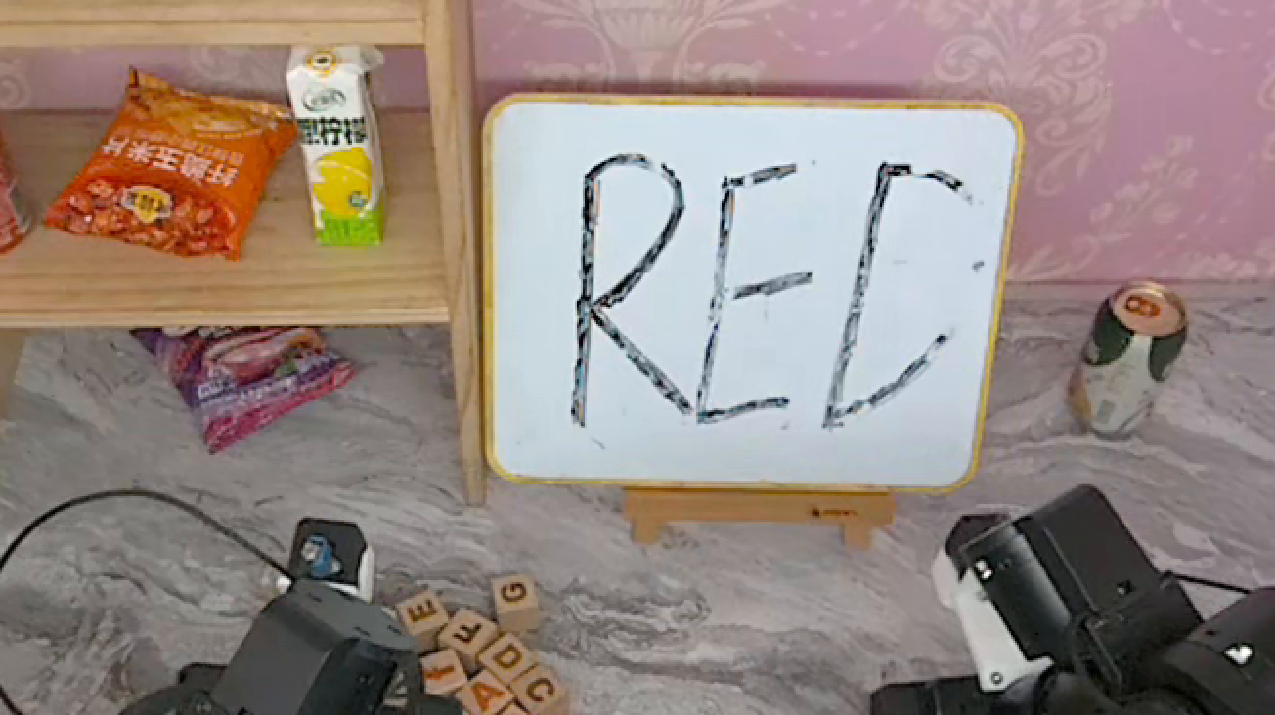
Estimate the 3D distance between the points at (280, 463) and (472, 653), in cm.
24.7
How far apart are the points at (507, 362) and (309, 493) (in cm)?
20.9
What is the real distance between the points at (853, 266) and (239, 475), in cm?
48.7
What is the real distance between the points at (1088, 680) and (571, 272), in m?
0.462
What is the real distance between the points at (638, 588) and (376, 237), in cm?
31.3
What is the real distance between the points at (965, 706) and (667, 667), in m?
0.319
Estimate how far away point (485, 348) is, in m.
1.002
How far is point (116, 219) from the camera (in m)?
0.950
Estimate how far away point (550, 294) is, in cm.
99.0
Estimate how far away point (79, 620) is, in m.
1.031
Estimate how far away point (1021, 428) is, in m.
1.144
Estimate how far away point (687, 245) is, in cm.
96.4
